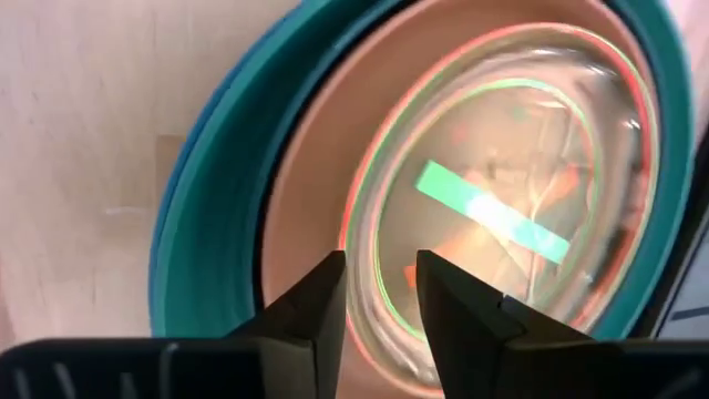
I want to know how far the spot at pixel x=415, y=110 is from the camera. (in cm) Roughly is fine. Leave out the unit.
13
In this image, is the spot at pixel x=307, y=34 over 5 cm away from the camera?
yes
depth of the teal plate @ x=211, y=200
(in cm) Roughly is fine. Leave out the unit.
10
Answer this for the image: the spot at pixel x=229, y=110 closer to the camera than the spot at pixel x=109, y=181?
yes
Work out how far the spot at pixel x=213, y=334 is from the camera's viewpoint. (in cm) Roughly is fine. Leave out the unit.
12
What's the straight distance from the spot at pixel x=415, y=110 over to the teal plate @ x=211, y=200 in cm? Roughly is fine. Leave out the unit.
8
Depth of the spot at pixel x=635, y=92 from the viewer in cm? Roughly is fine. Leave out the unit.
15
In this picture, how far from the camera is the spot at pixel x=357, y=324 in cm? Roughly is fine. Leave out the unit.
13
